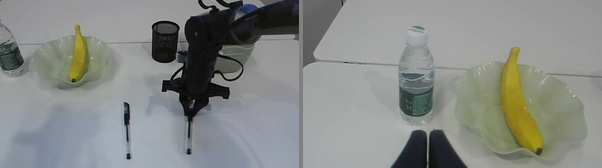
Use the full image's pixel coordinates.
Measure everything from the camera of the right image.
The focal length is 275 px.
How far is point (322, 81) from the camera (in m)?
0.564
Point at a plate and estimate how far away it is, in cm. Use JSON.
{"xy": [570, 120], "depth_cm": 44.3}
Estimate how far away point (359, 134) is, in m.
0.463
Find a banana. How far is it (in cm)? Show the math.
Pixel: (518, 103)
Edges: (501, 108), (526, 101)
Size in pixels = sqrt((526 - 501)^2 + (108 - 101)^2) = 26 px
Actual size: about 4.3 cm
Depth = focal length * actual size / size in pixels = 275 * 4.3 / 26 = 45.5 cm
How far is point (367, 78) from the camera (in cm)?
57.5
